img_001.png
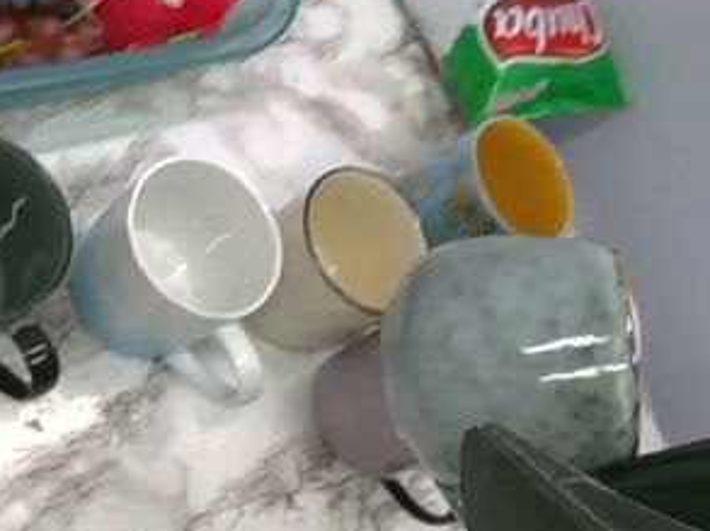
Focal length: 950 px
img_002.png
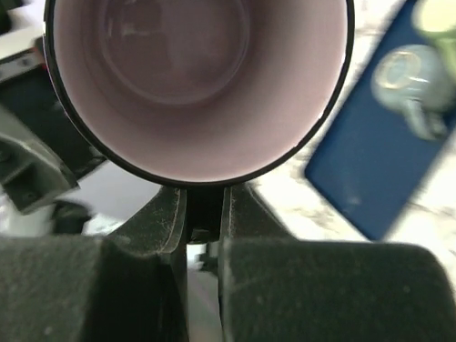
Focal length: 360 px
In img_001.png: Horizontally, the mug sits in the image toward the left.
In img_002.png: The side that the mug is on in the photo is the right.
